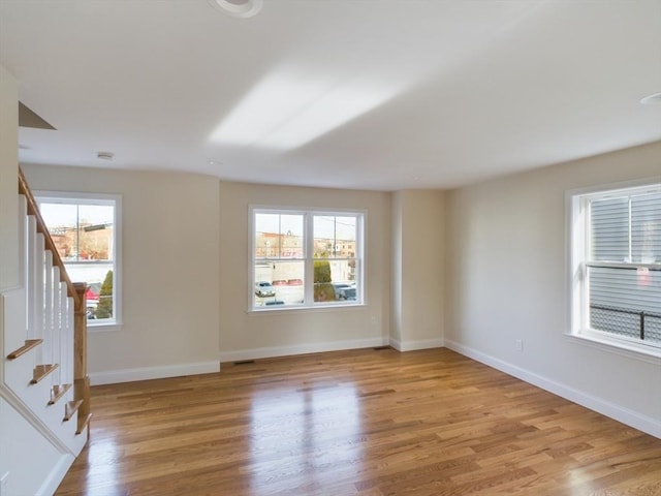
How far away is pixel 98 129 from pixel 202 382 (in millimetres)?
2758

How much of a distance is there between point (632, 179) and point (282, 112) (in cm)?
296

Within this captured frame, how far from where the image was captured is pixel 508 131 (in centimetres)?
264

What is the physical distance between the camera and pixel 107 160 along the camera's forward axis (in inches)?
142

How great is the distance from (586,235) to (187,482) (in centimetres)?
401

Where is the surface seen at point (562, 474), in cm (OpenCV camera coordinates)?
(155, 151, 241)

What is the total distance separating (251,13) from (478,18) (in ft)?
2.77

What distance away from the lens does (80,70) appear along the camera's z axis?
69.9 inches

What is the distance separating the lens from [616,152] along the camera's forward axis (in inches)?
125

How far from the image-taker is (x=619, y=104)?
2145 mm

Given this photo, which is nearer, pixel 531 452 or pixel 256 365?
pixel 531 452

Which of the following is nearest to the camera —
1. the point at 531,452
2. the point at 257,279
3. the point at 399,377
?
the point at 531,452

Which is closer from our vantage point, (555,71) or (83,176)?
(555,71)

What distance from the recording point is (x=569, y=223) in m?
3.58

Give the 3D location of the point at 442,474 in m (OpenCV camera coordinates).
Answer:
(0.75, 1.51, 2.40)

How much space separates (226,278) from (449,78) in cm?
372

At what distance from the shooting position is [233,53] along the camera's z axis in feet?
5.26

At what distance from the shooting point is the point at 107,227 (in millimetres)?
4109

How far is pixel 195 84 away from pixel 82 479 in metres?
2.55

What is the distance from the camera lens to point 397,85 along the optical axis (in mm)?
1902

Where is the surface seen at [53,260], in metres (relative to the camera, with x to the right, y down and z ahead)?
(-1.91, 0.09, 2.48)

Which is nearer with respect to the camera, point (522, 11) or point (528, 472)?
point (522, 11)

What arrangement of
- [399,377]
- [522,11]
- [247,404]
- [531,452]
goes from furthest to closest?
[399,377], [247,404], [531,452], [522,11]
